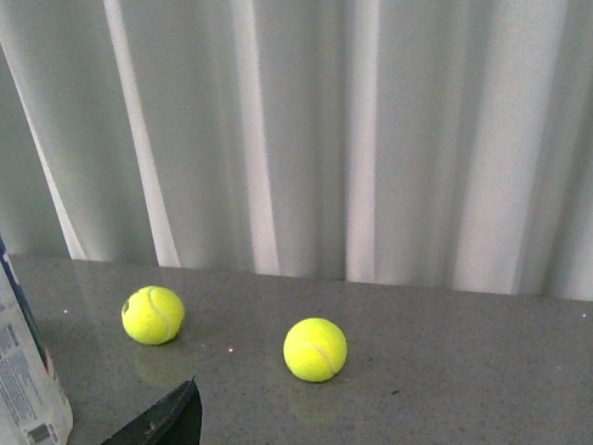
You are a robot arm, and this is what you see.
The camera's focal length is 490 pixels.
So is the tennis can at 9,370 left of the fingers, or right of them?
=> Left.
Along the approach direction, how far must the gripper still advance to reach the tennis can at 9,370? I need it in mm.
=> About 209 mm, forward only.
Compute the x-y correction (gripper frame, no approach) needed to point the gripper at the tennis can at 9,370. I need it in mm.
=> Go 273 mm left and 167 mm down.
